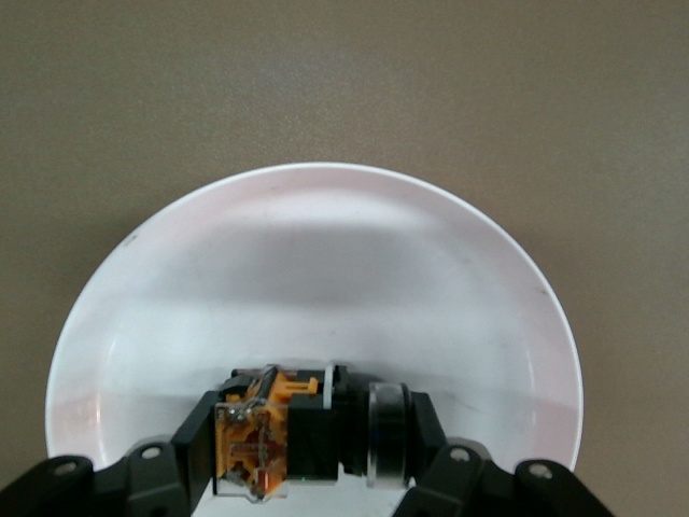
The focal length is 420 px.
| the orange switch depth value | 0.134 meters |
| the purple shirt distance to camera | purple shirt not found |
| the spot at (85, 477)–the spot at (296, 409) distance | 0.058 meters |
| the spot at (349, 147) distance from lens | 0.149 meters |
